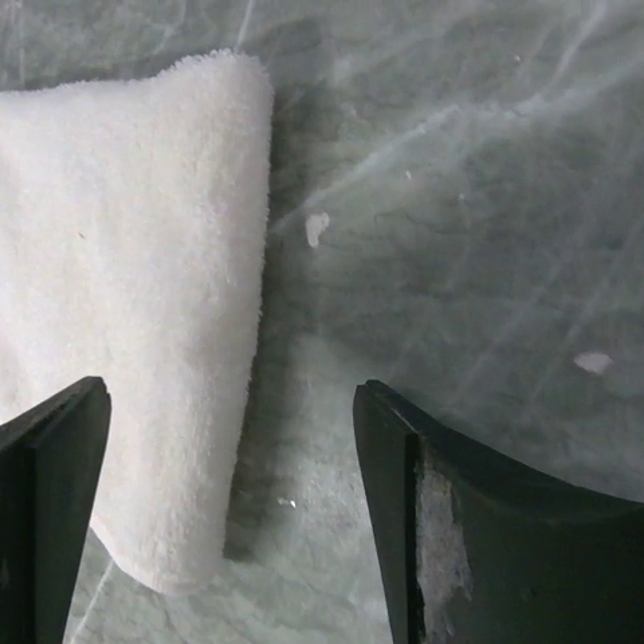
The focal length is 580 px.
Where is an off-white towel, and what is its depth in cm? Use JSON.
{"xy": [103, 175], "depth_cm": 19.0}
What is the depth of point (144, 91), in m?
0.171
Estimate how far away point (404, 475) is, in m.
0.100
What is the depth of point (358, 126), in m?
0.150
